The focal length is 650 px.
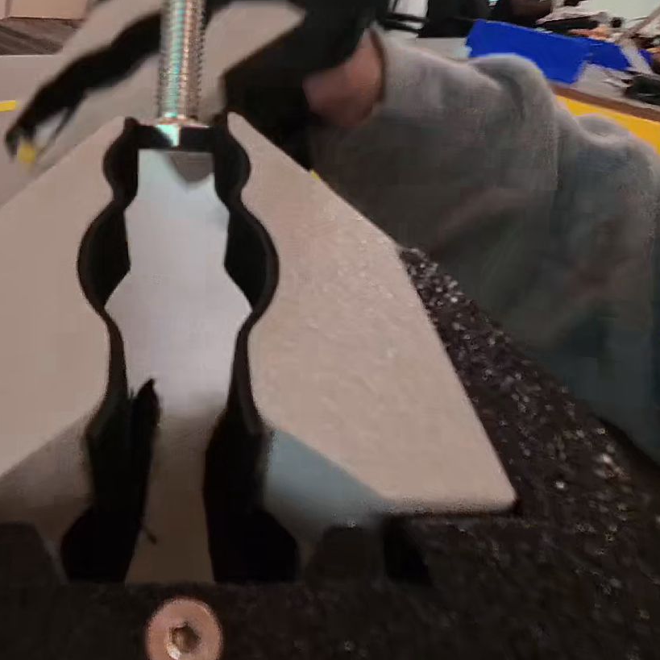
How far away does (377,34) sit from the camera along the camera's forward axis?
0.261 meters

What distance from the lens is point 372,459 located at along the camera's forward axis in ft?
0.243

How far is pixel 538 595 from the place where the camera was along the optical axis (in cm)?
6.8

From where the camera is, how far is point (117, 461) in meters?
0.076

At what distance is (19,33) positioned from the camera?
3779 millimetres

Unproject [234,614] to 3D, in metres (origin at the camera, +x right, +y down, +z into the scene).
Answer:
(-0.009, 0.022, 0.057)

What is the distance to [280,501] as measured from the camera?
0.079 metres

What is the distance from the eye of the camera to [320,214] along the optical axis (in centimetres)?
10.3

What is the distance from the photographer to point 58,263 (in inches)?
3.38

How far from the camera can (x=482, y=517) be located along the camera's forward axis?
73 mm
